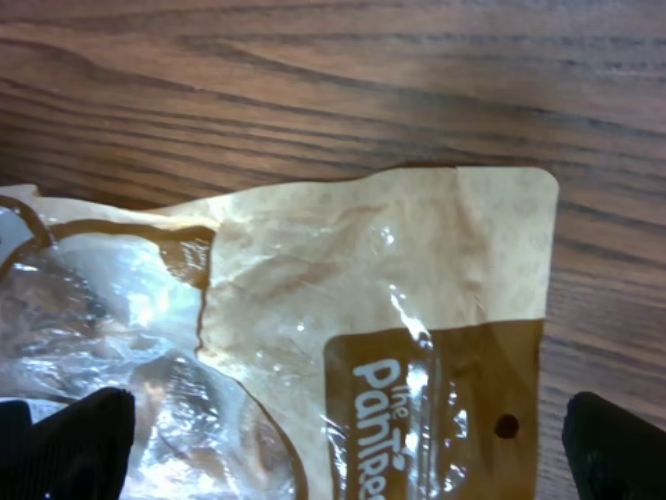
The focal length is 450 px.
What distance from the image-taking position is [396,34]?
0.122 metres

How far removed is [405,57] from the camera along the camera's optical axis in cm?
12.3

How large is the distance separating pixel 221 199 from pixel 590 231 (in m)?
0.112

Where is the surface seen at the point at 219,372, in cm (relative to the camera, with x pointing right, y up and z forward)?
(-3.9, -4.3, 15.8)

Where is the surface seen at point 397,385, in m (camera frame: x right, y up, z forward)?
(0.021, -0.043, 0.141)

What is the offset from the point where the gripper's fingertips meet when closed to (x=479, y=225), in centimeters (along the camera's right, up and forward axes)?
(3.8, 4.1, 3.1)

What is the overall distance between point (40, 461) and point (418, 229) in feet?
0.326

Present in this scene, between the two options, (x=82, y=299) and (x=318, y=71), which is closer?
(x=318, y=71)

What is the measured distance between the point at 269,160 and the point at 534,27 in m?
0.083

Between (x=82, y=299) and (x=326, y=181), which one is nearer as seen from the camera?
(x=326, y=181)

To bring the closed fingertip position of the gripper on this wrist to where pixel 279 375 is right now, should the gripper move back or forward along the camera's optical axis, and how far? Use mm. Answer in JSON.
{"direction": "forward", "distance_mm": 56}

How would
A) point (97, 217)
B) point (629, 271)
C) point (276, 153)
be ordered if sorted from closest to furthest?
point (629, 271)
point (276, 153)
point (97, 217)

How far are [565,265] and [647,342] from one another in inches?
1.23

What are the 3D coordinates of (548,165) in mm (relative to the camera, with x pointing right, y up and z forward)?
(58, 23, 119)

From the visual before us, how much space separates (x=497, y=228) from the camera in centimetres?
12.5

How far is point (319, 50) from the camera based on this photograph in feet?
0.427

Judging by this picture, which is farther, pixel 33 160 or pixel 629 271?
pixel 33 160

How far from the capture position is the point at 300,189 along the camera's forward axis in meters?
0.142

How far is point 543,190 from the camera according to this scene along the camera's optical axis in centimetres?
12.0

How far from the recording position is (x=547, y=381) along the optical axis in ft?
0.438

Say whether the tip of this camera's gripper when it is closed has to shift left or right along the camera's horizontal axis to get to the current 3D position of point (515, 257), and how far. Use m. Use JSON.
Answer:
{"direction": "right", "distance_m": 0.048}

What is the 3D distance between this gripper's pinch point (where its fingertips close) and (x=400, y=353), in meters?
0.047

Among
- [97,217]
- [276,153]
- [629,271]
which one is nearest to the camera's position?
[629,271]

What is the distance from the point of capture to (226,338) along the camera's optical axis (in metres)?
0.154

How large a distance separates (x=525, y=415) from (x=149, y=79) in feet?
0.534

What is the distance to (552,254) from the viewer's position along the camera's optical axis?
0.407 feet
